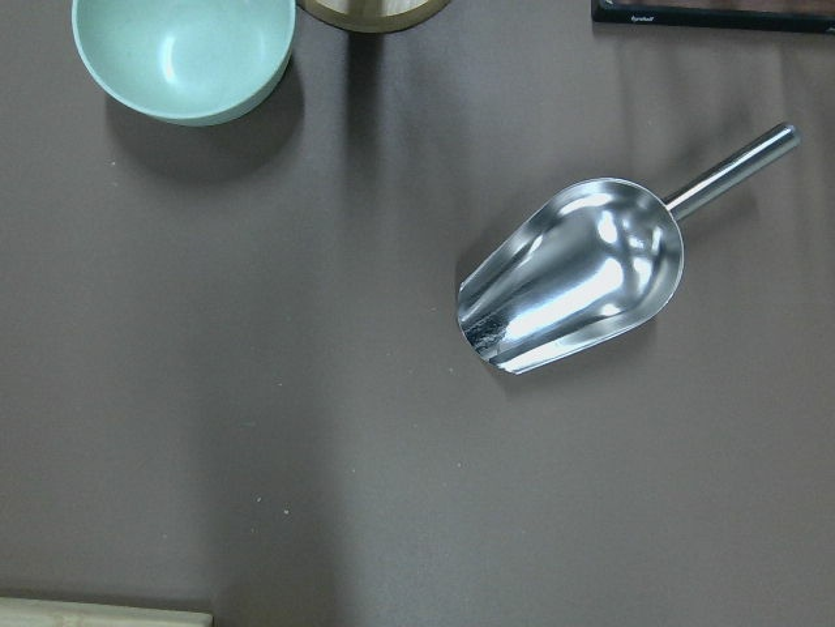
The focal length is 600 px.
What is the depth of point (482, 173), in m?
0.416
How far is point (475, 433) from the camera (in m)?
0.401
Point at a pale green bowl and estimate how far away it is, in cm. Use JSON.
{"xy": [187, 62], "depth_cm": 40.8}
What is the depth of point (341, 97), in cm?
41.7
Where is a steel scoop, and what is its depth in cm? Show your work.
Pixel: (592, 267)
Edge pixels: (603, 179), (665, 304)
Size in the image = sqrt((665 - 603)^2 + (304 - 179)^2) = 140 px
Physical size ≈ 8.7 cm
Depth = focal length * physical size / size in the image = 600 * 8.7 / 140 = 37.3 cm
